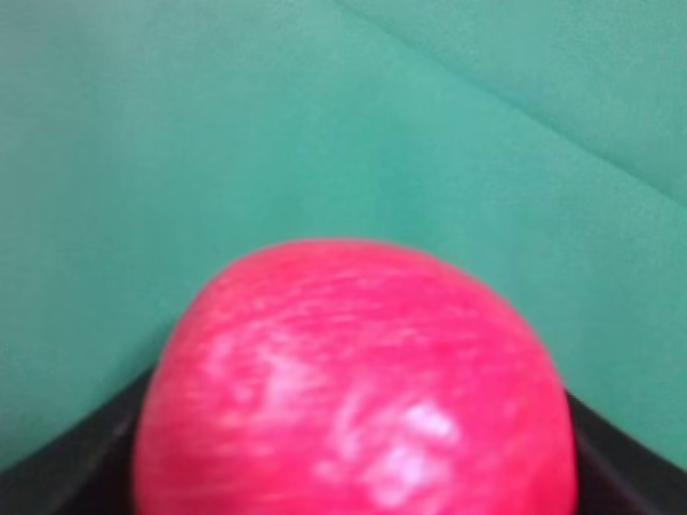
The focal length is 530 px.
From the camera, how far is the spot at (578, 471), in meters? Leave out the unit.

0.095

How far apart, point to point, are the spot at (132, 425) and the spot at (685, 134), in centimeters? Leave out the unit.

17.2

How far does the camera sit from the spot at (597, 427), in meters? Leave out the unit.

0.091

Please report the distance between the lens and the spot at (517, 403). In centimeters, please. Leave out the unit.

9.2

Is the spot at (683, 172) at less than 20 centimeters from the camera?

Yes

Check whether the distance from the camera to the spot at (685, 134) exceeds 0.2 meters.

No

